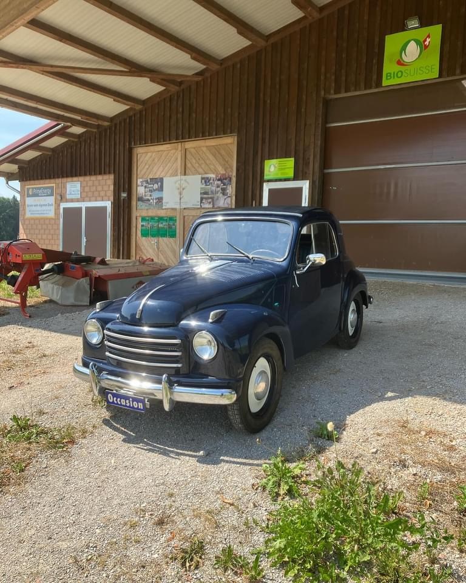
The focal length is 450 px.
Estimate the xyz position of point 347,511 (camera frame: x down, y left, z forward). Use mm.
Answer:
(1134, -590, 2344)

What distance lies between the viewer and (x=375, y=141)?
11.0 m

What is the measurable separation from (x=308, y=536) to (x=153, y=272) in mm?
7314

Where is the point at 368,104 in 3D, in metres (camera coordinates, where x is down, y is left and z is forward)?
(-4.47, -3.25, 10.88)

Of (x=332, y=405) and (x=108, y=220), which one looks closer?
(x=332, y=405)

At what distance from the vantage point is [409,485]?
269 cm

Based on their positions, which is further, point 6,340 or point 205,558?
point 6,340

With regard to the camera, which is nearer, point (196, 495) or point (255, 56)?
point (196, 495)

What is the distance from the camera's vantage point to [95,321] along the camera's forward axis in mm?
3664

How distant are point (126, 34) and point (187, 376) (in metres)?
9.81

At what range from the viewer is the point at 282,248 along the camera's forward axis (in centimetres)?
416

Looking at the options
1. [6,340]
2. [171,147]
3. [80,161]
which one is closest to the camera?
[6,340]

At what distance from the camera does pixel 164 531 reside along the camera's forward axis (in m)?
2.38

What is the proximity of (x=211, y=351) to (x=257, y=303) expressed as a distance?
726 mm

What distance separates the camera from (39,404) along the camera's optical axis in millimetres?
4023

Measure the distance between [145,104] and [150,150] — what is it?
1.41 metres

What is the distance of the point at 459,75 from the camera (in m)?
9.48

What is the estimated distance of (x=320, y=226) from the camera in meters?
4.78

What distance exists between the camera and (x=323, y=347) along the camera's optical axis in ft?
18.1

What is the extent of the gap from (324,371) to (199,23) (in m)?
9.19

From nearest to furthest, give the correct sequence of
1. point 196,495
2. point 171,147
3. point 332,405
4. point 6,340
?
1. point 196,495
2. point 332,405
3. point 6,340
4. point 171,147

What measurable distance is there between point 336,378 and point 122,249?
12190 mm

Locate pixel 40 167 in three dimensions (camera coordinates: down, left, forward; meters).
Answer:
(-4.98, 7.73, 18.23)
